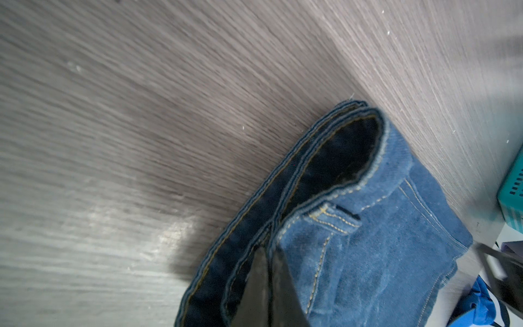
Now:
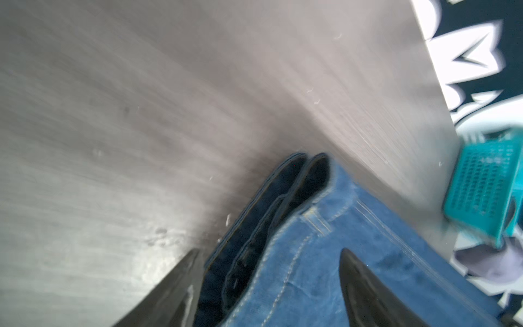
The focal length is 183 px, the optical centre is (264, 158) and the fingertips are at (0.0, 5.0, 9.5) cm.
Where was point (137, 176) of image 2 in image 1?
[139, 114]
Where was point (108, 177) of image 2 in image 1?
[95, 111]
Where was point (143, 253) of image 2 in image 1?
[153, 224]
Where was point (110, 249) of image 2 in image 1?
[109, 217]
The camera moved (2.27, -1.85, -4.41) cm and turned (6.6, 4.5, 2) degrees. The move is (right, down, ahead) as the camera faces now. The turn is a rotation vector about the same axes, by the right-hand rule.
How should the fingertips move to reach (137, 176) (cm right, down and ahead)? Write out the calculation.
Match in image 1: (139, 114)
Lens distortion: small
Corrected for the turn = (139, 114) rotated by (-6.6, -4.5, -2) degrees = (118, 139)
Shift in y = 139 - 176 = -37 px
Pixels from centre = 139 - 158 = -19 px
Depth = (focal length × move down - pixels from centre × move ahead) / shift = (183 × (-1.85) - (-19) × (-4.41)) / (-37) = (-338.55 - 83.79) / (-37) = -422.34 / (-37) = 11.4 cm
Right of the camera ≈ -8.0 cm
Down from the camera ≈ 1.0 cm
From the fingertips = (right, down, depth) - fingertips = (-8.0, 1.0, 11.4) - (0.0, 5.0, 9.5) = (-8.0, -4.0, 1.9) cm
Between the fingers? no
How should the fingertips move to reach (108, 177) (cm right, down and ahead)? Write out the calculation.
Match in image 1: (95, 111)
Lens distortion: small
Corrected for the turn = (95, 111) rotated by (-6.6, -4.5, -2) degrees = (69, 137)
Shift in y = 137 - 177 = -40 px
Pixels from centre = 137 - 158 = -21 px
Depth = (focal length × move down - pixels from centre × move ahead) / shift = (183 × (-1.85) - (-21) × (-4.41)) / (-40) = (-338.55 - 92.61) / (-40) = -431.16 / (-40) = 10.8 cm
Right of the camera = (x - centre x) × depth / focal length = (108 - 264) × 10.8 / 183 = -9.2 cm
Down from the camera = (y - centre y) × depth / focal length = (177 - 158) × 10.8 / 183 = 1.1 cm
From the fingertips = (right, down, depth) - fingertips = (-9.2, 1.1, 10.8) - (0.0, 5.0, 9.5) = (-9.2, -3.9, 1.3) cm
Between the fingers? no
